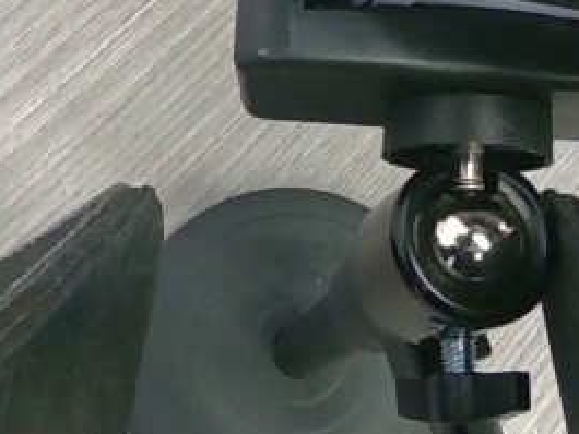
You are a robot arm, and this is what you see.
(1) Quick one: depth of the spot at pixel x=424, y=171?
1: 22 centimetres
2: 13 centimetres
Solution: 2
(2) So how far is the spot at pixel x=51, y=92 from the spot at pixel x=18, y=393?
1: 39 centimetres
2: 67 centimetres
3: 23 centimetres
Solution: 3
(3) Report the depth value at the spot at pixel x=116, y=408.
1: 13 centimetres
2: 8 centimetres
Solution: 1
